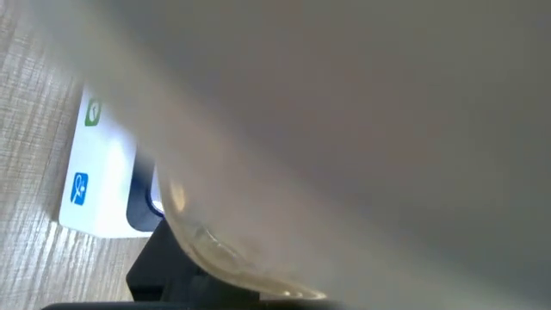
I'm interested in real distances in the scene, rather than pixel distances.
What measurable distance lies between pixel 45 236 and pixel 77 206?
27mm

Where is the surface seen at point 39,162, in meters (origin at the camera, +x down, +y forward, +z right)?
(0.004, 0.160, -0.135)

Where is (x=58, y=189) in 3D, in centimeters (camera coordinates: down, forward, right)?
(2.0, 16.7, -13.0)

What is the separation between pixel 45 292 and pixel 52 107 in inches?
4.28

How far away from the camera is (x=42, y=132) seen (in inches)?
6.33

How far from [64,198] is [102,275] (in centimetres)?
6.0

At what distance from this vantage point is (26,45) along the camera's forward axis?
15.4 cm

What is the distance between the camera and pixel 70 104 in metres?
0.169

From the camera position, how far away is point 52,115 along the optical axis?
0.164 meters

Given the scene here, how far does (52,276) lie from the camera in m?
0.166

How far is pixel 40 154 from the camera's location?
160 millimetres

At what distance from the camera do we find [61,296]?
170 mm

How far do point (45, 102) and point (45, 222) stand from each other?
2.74 inches

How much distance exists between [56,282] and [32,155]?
0.252ft

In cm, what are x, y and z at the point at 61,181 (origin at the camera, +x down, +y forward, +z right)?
(1.6, 16.8, -12.9)

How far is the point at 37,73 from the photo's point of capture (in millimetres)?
158

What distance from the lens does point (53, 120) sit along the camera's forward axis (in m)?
0.164

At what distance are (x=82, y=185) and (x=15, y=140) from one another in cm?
4.0
